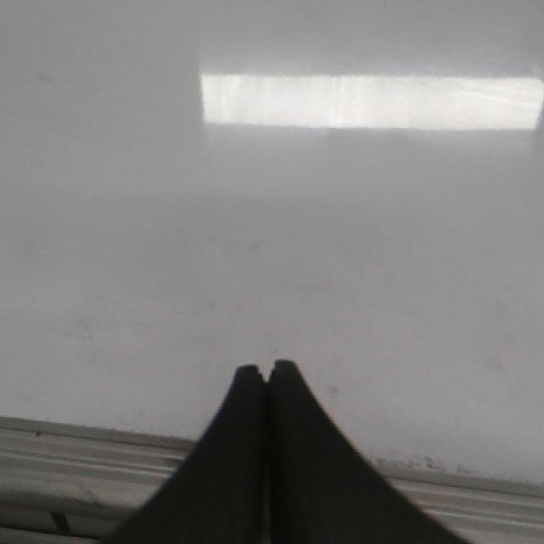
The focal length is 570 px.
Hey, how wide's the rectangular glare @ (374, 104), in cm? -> My estimate is 1.6 centimetres.
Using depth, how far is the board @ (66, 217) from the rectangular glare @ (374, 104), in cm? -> The distance is about 9.8 centimetres.
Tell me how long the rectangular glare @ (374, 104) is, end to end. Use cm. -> I'd put the rectangular glare @ (374, 104) at 9.8 centimetres.
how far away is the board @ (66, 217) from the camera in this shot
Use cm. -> Roughly 17.2 centimetres from the viewpoint.
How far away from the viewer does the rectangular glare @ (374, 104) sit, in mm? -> Approximately 166 millimetres.
